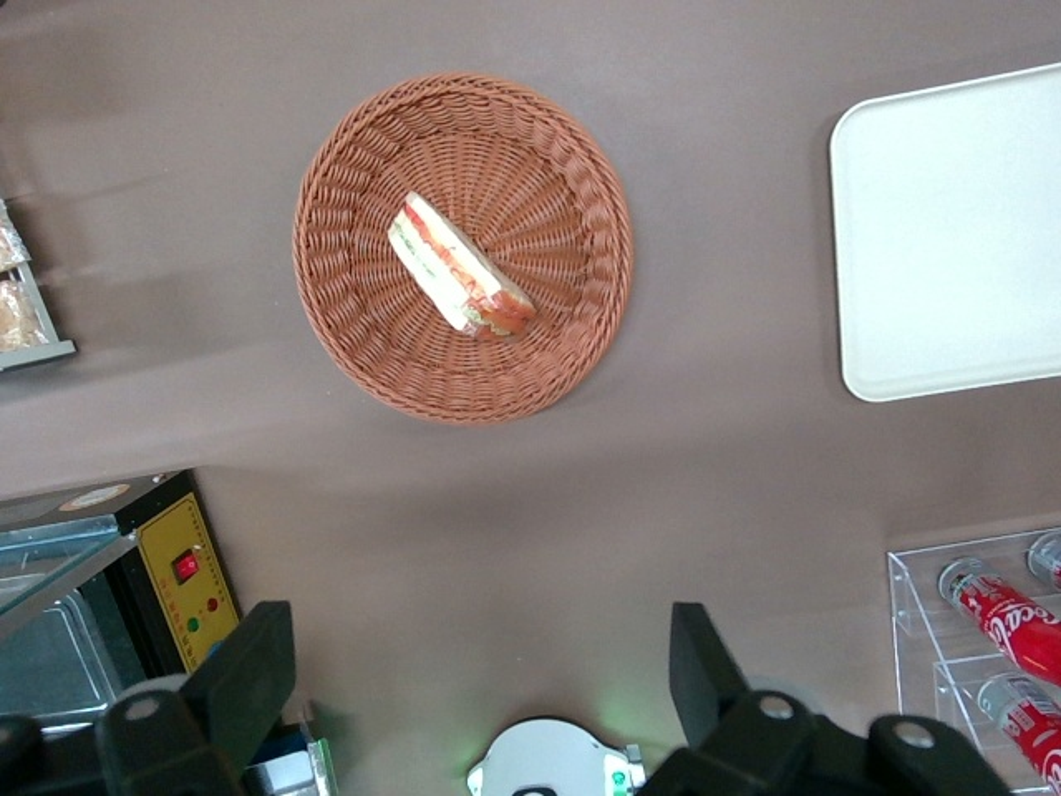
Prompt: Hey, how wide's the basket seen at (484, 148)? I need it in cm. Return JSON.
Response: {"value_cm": 28.9}

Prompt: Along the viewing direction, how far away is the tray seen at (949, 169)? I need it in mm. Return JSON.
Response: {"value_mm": 552}

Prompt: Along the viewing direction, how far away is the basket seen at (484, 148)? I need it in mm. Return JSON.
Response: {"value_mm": 571}

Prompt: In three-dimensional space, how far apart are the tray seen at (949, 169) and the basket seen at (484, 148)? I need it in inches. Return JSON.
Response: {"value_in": 15.9}

